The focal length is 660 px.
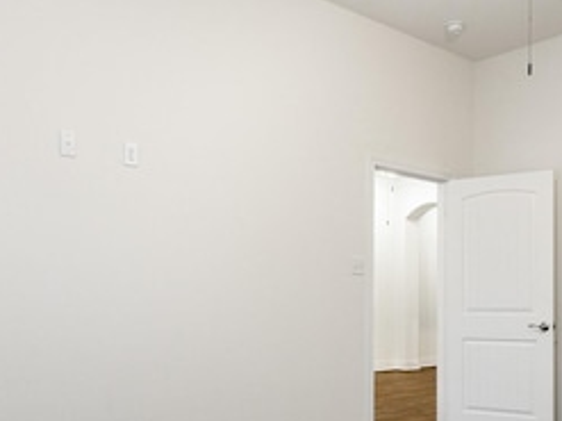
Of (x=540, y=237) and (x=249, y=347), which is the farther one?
(x=540, y=237)

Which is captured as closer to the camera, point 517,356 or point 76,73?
point 76,73

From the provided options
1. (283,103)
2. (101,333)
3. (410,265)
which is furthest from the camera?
(410,265)

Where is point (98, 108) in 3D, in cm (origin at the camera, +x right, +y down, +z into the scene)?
(-88, -48, 355)

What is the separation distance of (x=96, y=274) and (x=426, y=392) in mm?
5120

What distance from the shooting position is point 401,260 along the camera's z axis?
9872 mm

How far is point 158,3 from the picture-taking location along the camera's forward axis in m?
3.81

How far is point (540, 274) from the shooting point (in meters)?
4.57

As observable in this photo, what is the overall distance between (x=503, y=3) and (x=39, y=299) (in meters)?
3.33

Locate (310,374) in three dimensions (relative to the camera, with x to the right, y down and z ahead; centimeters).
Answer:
(20, 106, 413)

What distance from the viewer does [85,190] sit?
345 centimetres

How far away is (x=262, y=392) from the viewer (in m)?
3.91

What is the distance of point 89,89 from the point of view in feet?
11.6

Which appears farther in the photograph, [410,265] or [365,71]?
[410,265]

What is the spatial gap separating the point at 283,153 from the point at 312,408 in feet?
5.31

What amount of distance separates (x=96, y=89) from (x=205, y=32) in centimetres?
77

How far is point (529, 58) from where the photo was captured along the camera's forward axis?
502 cm

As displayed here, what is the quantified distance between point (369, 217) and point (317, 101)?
0.84 metres

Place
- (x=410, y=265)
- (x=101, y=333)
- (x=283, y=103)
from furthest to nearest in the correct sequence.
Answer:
1. (x=410, y=265)
2. (x=283, y=103)
3. (x=101, y=333)

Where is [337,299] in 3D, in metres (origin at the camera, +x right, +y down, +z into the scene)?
(0.39, 0.60, 4.33)

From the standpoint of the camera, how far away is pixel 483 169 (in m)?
5.30

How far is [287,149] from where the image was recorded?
167 inches

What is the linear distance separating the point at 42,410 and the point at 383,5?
322 centimetres
